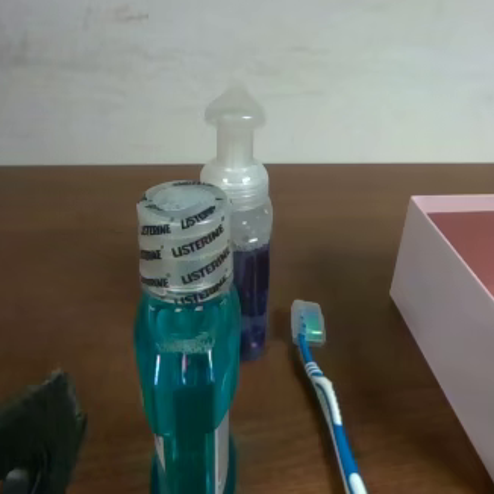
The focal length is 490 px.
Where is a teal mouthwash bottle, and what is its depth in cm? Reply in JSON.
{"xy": [185, 344], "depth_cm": 16.2}
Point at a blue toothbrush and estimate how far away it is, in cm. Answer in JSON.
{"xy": [326, 394], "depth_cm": 30.6}
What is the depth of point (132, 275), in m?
0.409
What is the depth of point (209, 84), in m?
0.570
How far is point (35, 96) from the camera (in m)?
0.534
